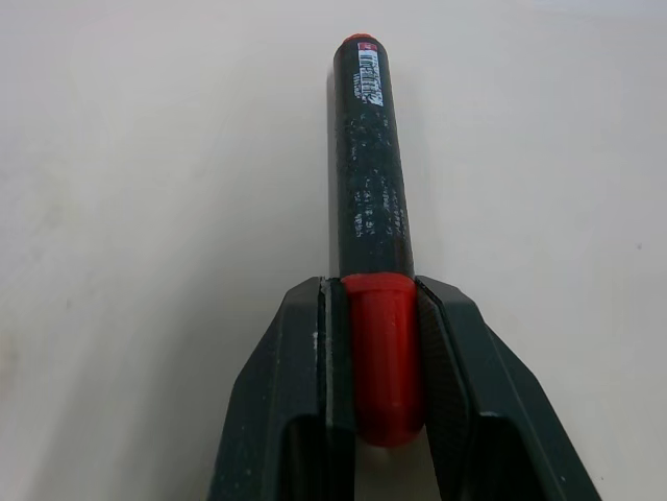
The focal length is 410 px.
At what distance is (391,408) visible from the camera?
73 millimetres

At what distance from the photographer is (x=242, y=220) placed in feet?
0.363

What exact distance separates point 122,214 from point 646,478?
135mm

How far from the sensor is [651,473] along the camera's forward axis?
84 mm

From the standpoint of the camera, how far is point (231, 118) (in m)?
0.130

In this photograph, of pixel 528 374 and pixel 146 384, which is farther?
pixel 146 384

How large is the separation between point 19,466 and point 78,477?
1.2cm

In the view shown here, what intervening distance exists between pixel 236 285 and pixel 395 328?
0.042 metres

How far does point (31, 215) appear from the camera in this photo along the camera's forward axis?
107mm

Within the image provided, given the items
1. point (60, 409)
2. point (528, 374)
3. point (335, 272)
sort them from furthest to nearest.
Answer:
point (335, 272)
point (60, 409)
point (528, 374)

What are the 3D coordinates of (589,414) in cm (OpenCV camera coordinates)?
(5.8, 3.6, 8.9)

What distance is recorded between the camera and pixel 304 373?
0.063 m

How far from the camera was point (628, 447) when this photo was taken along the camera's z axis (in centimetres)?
8.6

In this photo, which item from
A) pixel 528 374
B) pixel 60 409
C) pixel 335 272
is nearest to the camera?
pixel 528 374

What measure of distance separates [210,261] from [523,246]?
8.4 centimetres

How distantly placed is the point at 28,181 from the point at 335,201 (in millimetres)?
85

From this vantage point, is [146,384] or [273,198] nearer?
[146,384]

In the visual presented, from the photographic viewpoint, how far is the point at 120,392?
86 mm

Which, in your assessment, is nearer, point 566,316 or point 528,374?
point 528,374

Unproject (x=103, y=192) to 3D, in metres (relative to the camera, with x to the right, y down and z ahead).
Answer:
(-0.061, -0.016, 0.112)

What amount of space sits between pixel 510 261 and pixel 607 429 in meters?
0.043

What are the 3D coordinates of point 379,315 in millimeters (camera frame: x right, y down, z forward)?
(10, 13, 80)

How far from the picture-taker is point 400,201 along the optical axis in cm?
10.1
